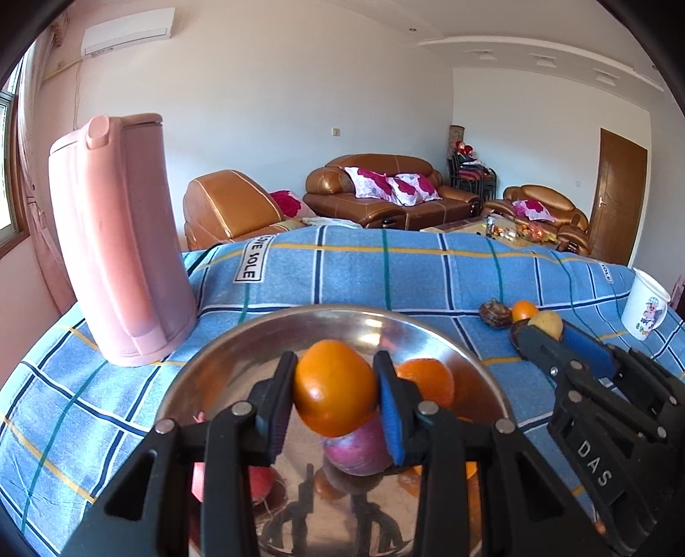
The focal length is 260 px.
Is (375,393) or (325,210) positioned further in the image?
(325,210)

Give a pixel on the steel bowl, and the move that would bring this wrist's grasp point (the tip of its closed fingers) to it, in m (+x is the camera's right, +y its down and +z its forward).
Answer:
[201,369], offset (-0.099, 0.022, 0.041)

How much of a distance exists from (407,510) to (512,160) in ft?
14.797

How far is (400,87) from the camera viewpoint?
8.610ft

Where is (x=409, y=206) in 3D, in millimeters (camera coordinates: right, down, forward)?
(703, -821, 2330)

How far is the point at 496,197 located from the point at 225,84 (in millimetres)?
4023

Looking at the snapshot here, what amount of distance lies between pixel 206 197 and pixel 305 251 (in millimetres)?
1031

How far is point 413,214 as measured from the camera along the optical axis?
2.224 meters

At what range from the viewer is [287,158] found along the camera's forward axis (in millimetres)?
2270

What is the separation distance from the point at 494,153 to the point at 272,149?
3428mm

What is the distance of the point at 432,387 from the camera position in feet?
0.515

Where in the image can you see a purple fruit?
[360,452]

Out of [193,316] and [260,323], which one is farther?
[193,316]

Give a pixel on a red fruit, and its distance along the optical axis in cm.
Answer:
[259, 480], 10.2 cm

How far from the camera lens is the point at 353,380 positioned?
9.5 cm

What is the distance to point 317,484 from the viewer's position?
132 mm

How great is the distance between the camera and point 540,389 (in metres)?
0.181

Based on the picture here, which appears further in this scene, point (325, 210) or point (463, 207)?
point (463, 207)

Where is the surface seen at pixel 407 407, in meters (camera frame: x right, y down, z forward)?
(0.023, 0.037, 0.076)

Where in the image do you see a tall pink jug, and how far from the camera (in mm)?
(120,240), 115 mm

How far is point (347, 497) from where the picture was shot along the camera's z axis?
0.124 meters
